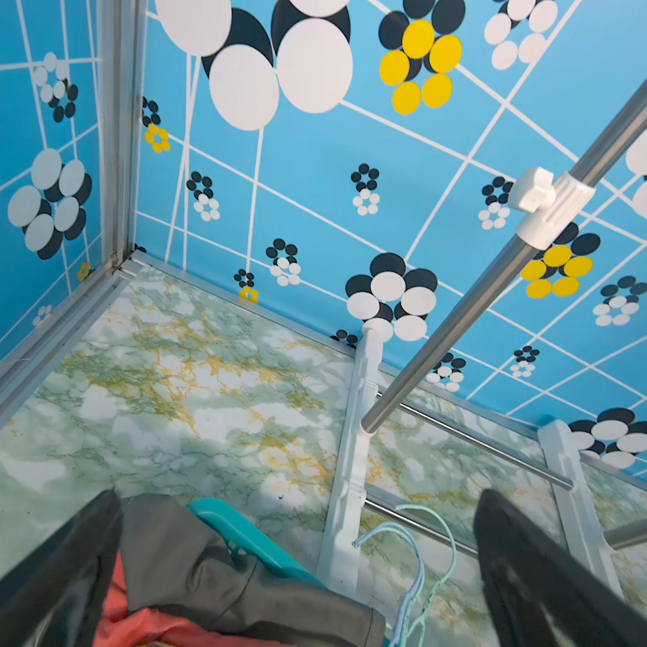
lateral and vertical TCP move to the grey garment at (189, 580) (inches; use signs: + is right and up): (-3.1, -8.7)
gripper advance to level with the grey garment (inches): 3.9
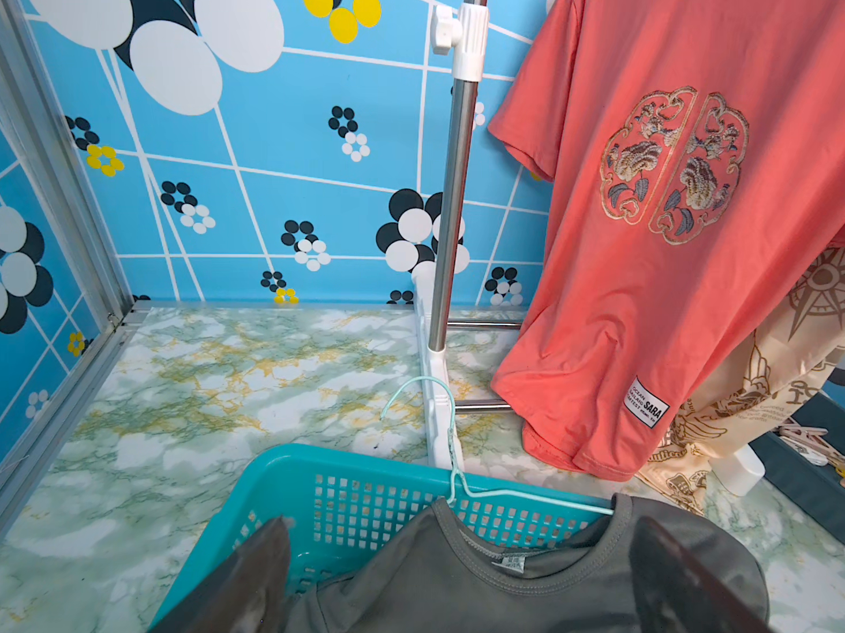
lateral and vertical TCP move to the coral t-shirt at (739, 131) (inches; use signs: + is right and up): (10.2, 2.8)
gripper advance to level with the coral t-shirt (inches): 12.5
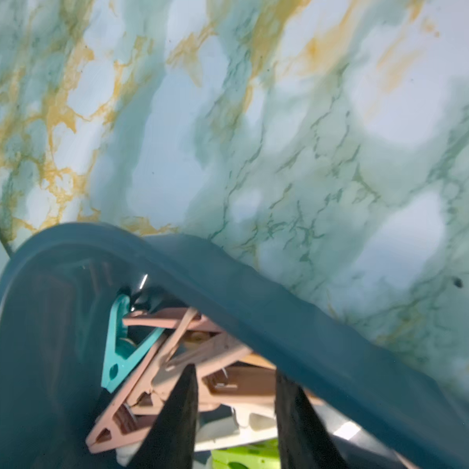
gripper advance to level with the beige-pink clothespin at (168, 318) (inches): 1.2
